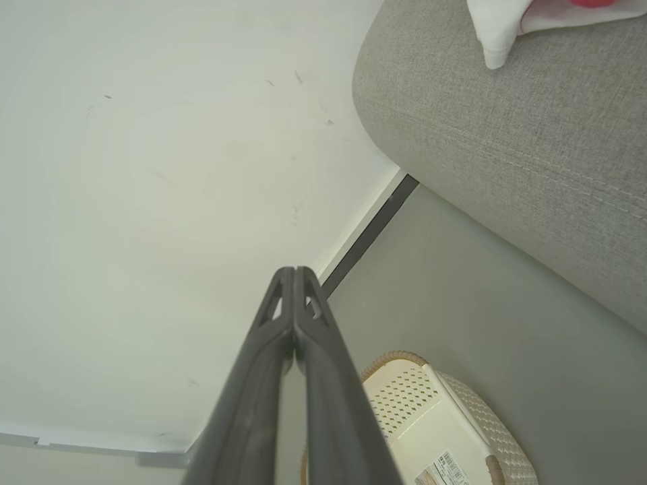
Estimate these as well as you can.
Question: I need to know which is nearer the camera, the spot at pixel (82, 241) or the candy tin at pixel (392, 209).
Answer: I don't see any candy tin in this image.

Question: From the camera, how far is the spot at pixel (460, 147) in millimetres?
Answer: Roughly 265 mm from the viewpoint.

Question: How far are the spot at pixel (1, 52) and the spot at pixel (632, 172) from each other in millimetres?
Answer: That's roughly 699 mm.

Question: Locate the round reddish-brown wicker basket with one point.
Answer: This photo doesn't show any round reddish-brown wicker basket.

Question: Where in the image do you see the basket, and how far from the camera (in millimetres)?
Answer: (448, 431), 499 mm

